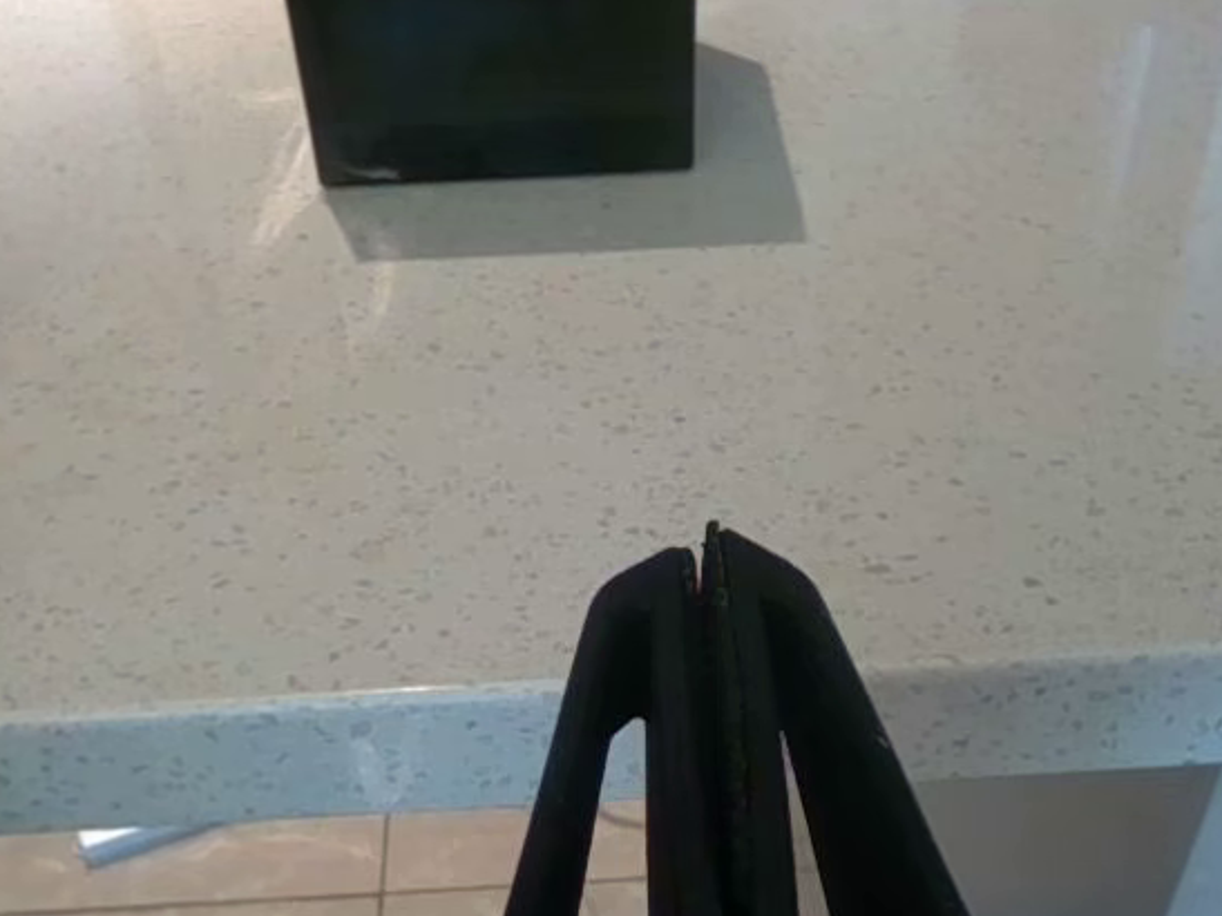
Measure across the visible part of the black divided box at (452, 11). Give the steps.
Real span ~ 11.9 cm
Opposite edges: (289, 11), (693, 11)
Span in pixels = 693 - 289 = 404 px
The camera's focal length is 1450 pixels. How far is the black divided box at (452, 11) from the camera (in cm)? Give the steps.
Distance = focal length * real span / span in pixels = 1450 * 11.9 / 404 = 42.7 cm
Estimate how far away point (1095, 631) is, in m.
0.299
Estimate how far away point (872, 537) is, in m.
0.319
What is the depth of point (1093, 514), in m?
0.325
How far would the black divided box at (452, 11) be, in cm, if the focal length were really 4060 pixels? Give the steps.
Distance = focal length * real span / span in pixels = 4060 * 11.9 / 404 = 119.6 cm
